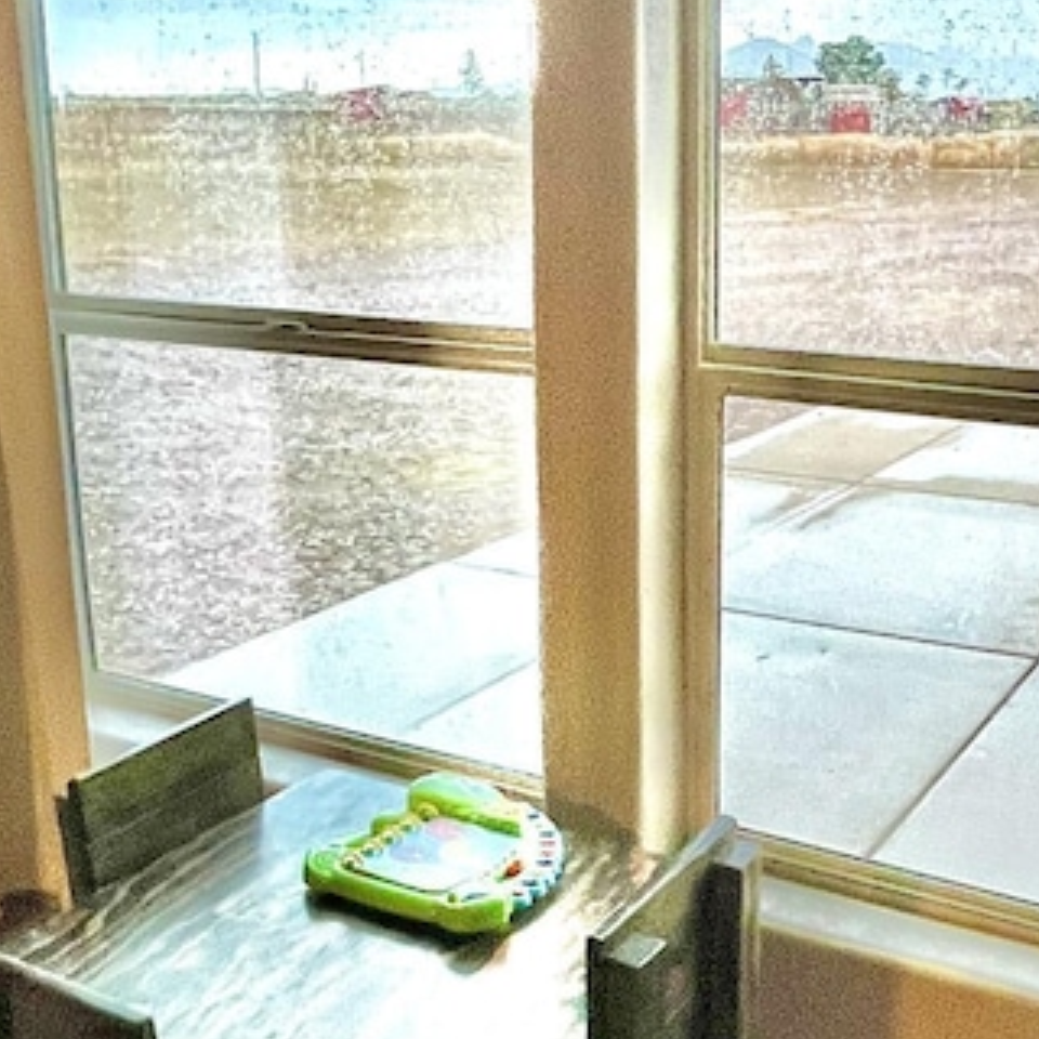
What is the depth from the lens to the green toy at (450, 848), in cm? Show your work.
Opposite edges: (316, 849), (541, 908)
Real size across the line of sight: about 28.6 cm
Size in pixels = sqrt((541 - 316)^2 + (908 - 849)^2) = 233 px
Focal length: about 1470 px
Depth = focal length * real size / size in pixels = 1470 * 28.6 / 233 = 180.4 cm
